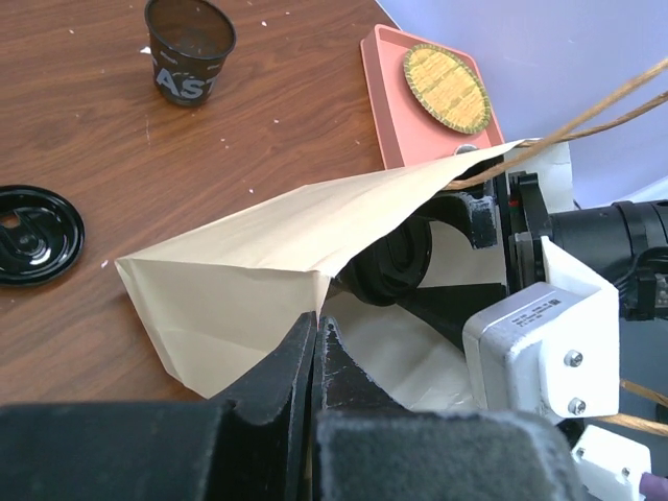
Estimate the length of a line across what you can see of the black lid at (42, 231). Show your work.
Real size ≈ 8.3 cm
Edge pixels: (42, 189), (42, 282)
Size in pixels = 282 - 189 = 93 px
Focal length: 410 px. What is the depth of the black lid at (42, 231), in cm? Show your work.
Depth = focal length * real size / size in pixels = 410 * 8.3 / 93 = 36.6 cm
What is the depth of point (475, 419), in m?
0.033
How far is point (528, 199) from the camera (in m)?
0.201
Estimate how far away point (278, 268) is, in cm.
15.8
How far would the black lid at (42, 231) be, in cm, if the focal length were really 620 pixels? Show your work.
Depth = focal length * real size / size in pixels = 620 * 8.3 / 93 = 55.3 cm
